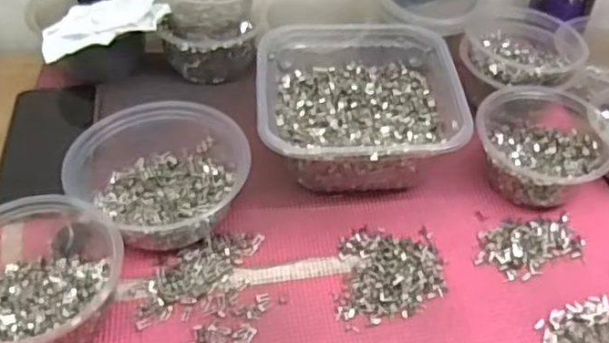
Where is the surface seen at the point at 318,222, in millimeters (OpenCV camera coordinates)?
(13, 41, 527)

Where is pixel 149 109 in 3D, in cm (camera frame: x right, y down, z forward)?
(-12.4, -5.1, 52.6)

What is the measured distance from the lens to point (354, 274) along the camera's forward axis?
49.1cm

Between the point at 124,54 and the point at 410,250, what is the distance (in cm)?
35.9

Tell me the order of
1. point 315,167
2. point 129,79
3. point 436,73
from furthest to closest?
point 129,79, point 436,73, point 315,167

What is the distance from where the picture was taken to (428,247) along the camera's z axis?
50.5cm

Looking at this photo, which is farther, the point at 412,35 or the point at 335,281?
the point at 412,35

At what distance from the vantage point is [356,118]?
580mm

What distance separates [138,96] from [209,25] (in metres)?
0.10

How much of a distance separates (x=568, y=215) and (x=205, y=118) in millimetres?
318

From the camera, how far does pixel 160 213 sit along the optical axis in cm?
49.5

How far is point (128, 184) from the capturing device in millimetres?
541

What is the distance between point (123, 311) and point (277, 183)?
159 millimetres

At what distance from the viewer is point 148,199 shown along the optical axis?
1.724 feet

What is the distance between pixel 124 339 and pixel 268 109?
0.20m

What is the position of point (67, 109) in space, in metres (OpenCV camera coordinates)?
(-0.248, -0.067, 0.690)

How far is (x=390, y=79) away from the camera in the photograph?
1.980 feet

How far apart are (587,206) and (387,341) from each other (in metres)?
0.23

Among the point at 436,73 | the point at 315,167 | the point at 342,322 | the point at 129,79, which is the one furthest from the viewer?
the point at 129,79

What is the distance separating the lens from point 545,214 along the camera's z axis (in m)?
0.53

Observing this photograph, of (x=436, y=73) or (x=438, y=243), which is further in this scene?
(x=436, y=73)

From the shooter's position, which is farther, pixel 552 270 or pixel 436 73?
pixel 436 73

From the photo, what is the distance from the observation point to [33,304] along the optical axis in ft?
1.41
